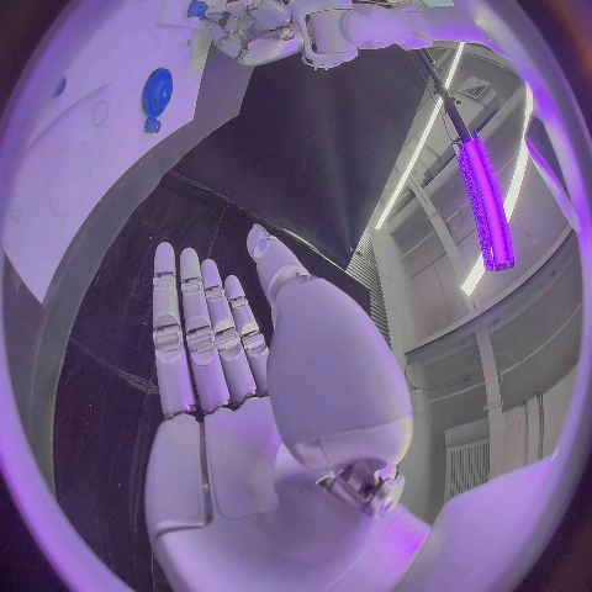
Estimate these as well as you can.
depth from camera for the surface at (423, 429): 1.214 meters
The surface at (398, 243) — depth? 2.621 meters
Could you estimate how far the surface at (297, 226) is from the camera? 1.085 meters
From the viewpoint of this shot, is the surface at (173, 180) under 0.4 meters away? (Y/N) N
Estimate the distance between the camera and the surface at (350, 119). 0.798 meters
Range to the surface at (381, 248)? 2.037 meters
